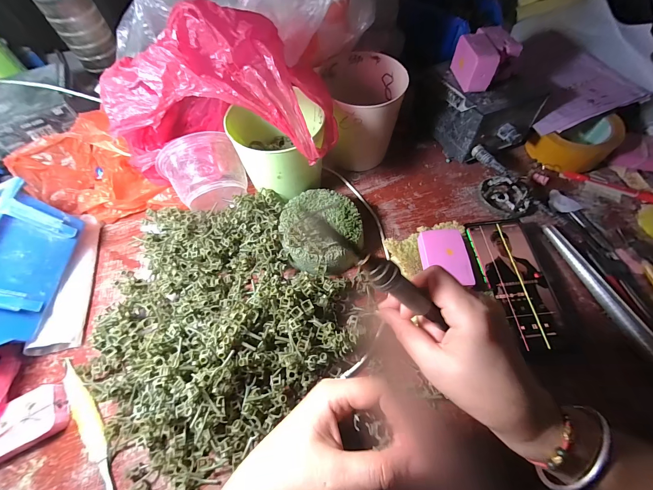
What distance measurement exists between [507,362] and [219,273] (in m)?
0.302

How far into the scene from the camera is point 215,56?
0.817 feet

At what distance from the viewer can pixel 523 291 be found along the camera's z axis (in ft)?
1.059

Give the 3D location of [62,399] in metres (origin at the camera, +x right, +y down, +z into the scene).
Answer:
(-0.270, 0.158, 0.288)

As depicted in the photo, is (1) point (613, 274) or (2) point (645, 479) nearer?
(2) point (645, 479)

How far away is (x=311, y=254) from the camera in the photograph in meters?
0.329

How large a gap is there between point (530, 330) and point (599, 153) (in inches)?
11.86

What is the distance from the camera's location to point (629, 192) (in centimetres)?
39.9

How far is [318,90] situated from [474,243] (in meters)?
0.265

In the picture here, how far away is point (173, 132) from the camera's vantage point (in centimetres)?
36.9

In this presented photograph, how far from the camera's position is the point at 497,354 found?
0.599ft

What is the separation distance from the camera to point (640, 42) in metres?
0.402

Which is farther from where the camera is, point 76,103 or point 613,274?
point 76,103

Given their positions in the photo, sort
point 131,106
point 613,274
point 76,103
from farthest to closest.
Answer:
point 76,103 > point 613,274 > point 131,106

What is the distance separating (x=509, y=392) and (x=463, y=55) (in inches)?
16.20

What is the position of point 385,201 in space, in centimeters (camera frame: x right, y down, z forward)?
(8.6, -6.3, 41.1)

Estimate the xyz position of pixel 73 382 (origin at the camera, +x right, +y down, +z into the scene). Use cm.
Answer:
(-26.6, 14.5, 29.6)

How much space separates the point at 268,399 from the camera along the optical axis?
0.922ft

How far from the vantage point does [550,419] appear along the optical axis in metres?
0.188

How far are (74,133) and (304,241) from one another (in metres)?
0.369

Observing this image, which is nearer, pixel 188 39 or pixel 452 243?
pixel 188 39

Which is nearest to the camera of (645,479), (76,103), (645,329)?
(645,479)

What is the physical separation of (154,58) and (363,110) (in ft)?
0.708
